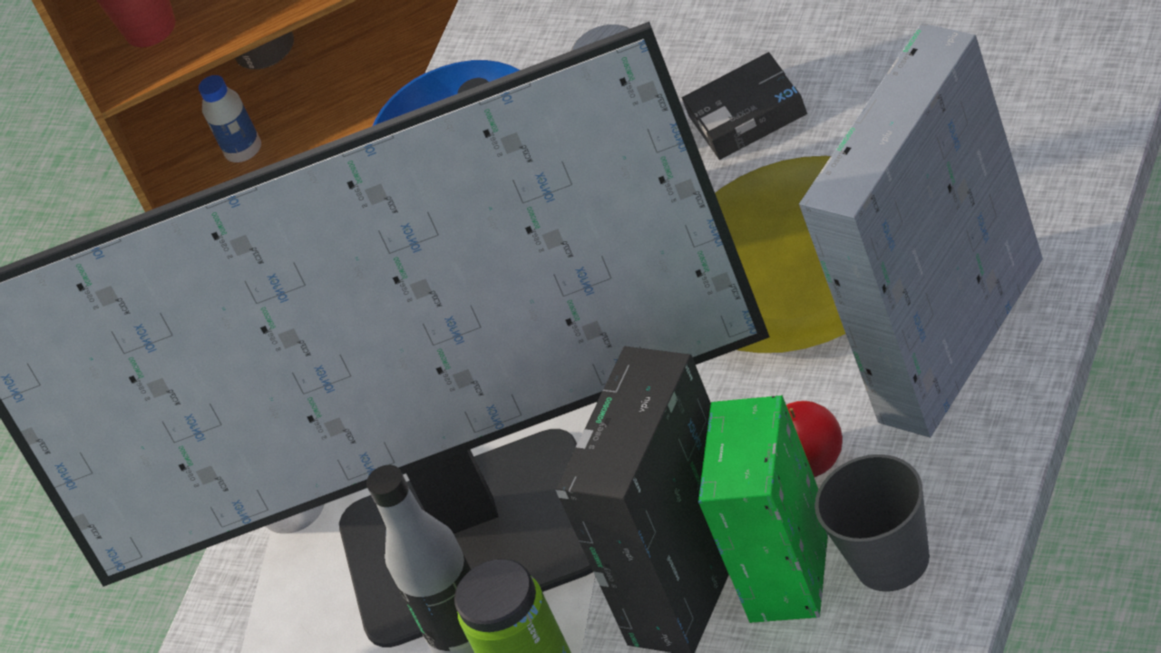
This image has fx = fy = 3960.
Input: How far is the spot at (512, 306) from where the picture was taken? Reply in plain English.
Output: From the viewpoint of this photo, the spot at (512, 306) is 3.21 m away.
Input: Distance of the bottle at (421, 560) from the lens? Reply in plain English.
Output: The camera is separated from the bottle at (421, 560) by 3.19 m.
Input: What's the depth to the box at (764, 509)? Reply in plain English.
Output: Judging by eye, the box at (764, 509) is 3.14 m from the camera.
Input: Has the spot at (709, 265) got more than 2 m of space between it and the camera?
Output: yes
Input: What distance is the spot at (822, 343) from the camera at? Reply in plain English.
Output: The estimated depth of the spot at (822, 343) from the camera is 3.41 m.
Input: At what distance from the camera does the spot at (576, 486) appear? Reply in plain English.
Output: The spot at (576, 486) lies at roughly 3.12 m from the camera.
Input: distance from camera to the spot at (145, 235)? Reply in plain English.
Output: From the lens, the spot at (145, 235) is about 3.07 m away.
